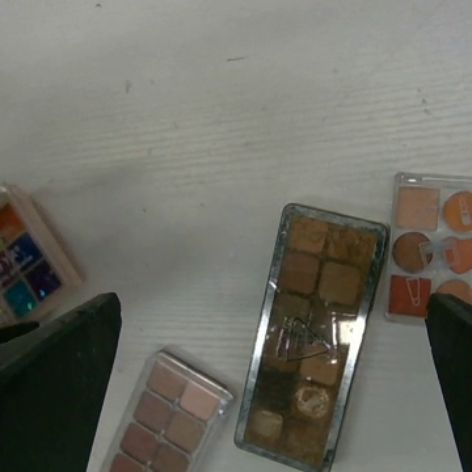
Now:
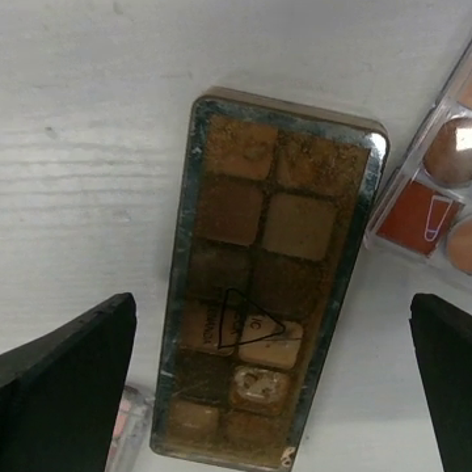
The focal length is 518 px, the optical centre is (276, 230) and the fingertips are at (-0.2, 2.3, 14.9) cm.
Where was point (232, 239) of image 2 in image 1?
[300, 289]
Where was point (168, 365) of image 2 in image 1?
[253, 372]
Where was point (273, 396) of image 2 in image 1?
[320, 412]
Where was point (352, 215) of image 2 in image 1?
[368, 273]
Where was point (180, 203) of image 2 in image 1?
[272, 262]
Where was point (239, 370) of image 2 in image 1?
[299, 386]
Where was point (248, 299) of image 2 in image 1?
[306, 327]
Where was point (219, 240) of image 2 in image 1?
[293, 289]
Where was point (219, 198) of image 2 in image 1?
[294, 263]
